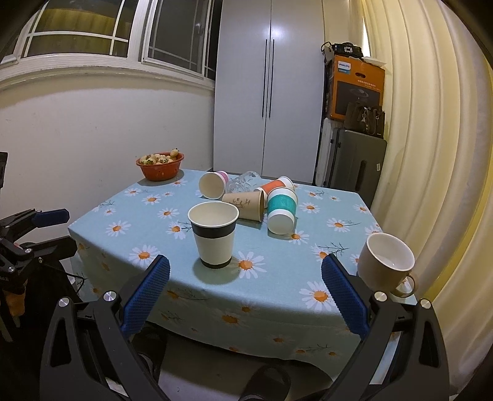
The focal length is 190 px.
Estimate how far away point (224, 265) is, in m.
0.300
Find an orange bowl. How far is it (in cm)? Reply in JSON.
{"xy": [153, 171], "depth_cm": 58.9}
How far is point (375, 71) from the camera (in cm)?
90.6
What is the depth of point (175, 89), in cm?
106.1
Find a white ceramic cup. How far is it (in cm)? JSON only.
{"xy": [204, 215], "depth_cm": 29.7}
